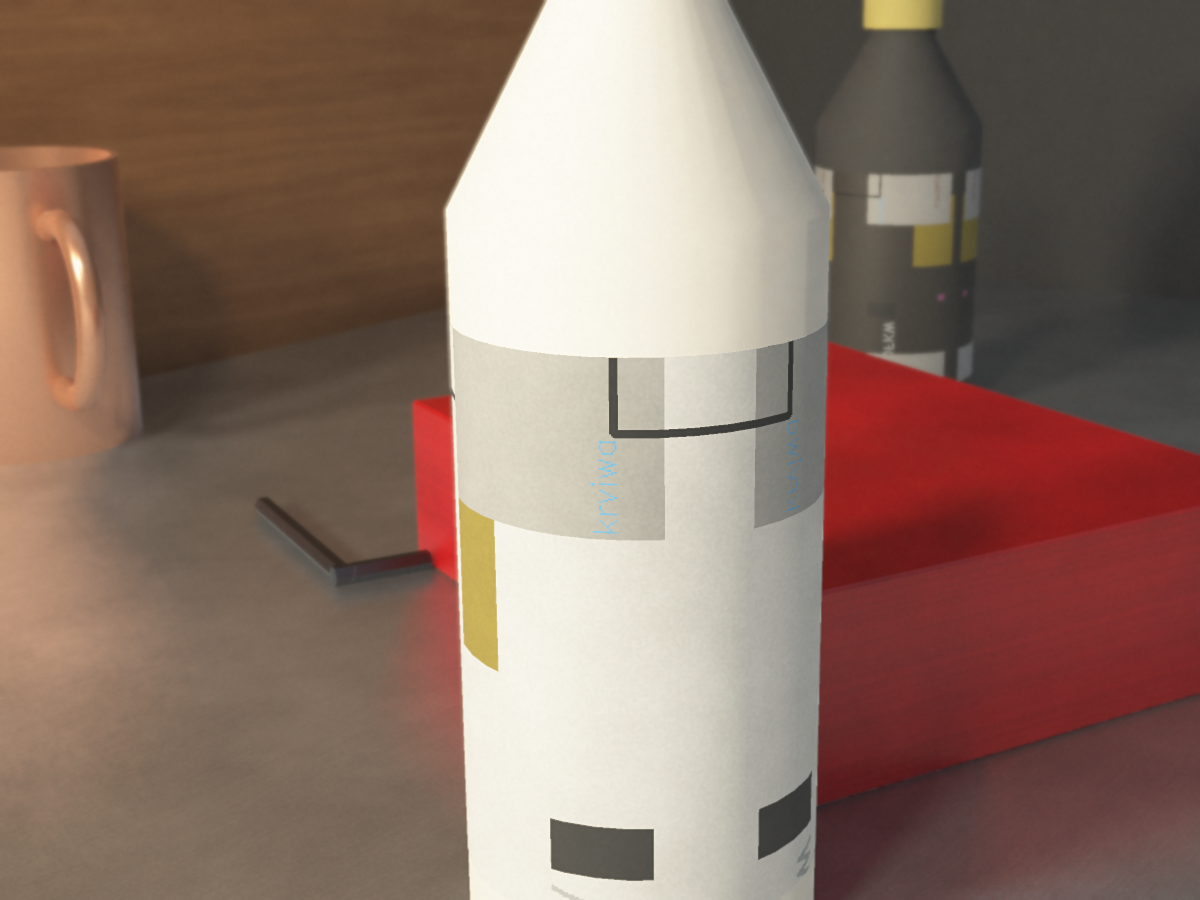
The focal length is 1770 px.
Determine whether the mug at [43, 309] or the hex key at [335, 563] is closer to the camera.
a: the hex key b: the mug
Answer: a
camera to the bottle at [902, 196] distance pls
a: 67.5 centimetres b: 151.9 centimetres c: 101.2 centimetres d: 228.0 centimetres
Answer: a
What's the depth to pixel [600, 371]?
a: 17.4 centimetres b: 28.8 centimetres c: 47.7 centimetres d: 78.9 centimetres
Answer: b
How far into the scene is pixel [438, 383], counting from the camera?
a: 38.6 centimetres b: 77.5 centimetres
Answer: b
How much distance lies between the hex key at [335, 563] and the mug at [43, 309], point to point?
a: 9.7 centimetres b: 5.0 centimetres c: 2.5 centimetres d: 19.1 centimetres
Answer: d
